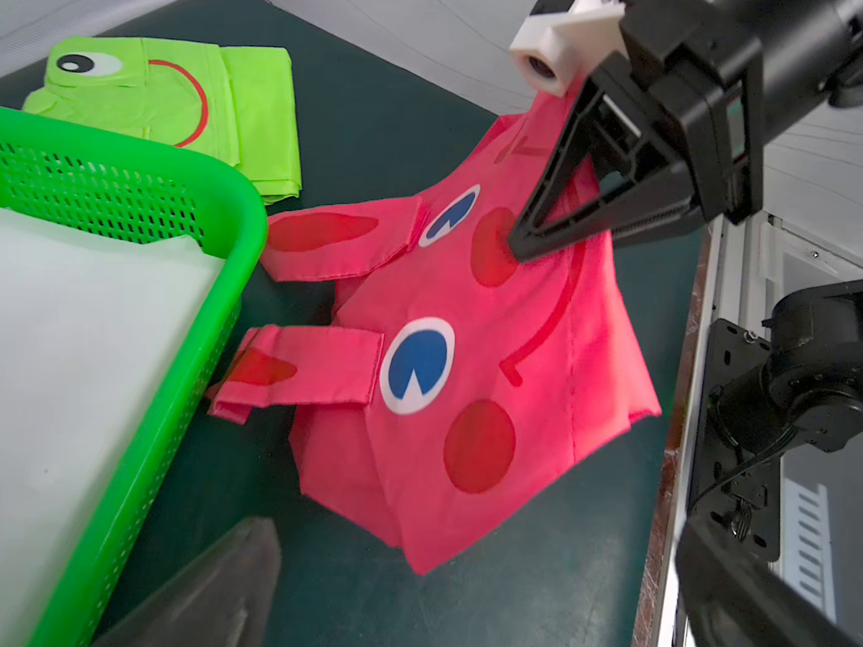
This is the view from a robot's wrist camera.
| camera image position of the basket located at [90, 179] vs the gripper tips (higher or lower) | higher |
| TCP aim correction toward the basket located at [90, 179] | 11 inches to the left, 1 inch up |
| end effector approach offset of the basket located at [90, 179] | 9 inches |
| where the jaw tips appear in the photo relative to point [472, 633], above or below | above |
